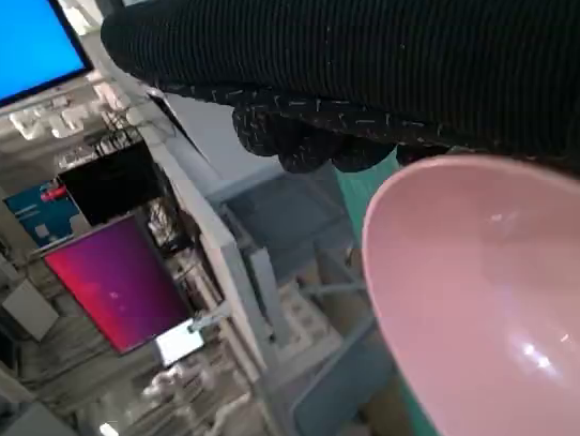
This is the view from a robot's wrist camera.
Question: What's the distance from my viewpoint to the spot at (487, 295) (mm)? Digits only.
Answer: 156

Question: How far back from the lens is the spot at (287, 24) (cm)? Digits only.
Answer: 6.5

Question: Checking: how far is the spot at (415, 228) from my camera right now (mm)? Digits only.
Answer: 137

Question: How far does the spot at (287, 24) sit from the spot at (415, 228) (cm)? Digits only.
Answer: 8.9

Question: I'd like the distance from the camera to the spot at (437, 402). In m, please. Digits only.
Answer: 0.178

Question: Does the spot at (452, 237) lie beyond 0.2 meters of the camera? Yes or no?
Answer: No

